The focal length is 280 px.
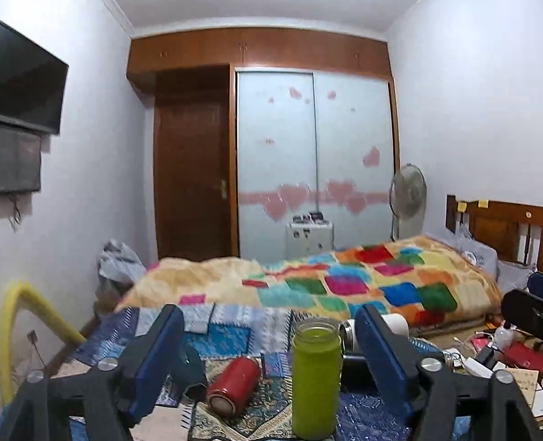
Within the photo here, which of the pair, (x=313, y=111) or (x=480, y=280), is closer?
(x=480, y=280)

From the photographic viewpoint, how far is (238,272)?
117.9 centimetres

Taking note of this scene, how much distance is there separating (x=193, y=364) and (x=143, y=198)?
106.09 inches

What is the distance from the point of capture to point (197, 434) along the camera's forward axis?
0.30 m

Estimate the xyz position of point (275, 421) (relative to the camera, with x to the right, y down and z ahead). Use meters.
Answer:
(0.006, 0.304, 0.341)

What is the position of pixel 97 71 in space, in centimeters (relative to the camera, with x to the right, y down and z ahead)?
(-129.8, -114.3, 155.9)

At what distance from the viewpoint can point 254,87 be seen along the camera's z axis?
226.5cm

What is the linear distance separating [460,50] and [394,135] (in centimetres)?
115.6

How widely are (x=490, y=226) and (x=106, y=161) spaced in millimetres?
2719

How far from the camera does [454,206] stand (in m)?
1.60

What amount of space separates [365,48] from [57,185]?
110.54 inches

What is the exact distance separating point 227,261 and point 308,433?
1.02 metres

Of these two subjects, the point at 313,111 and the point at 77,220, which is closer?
the point at 77,220

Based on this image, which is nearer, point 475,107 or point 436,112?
point 475,107

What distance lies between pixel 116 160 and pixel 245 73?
1.36 meters

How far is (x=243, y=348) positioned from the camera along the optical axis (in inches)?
26.83

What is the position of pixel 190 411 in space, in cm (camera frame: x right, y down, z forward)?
(-12.9, 29.8, 34.8)

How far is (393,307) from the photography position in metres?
0.87

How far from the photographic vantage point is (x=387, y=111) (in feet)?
7.73

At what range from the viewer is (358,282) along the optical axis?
41.01 inches

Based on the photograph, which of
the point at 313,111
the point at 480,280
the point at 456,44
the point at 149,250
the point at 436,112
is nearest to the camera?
the point at 480,280

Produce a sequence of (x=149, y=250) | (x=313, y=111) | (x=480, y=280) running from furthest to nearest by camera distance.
(x=149, y=250) → (x=313, y=111) → (x=480, y=280)

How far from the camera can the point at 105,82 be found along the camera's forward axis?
5.652 ft
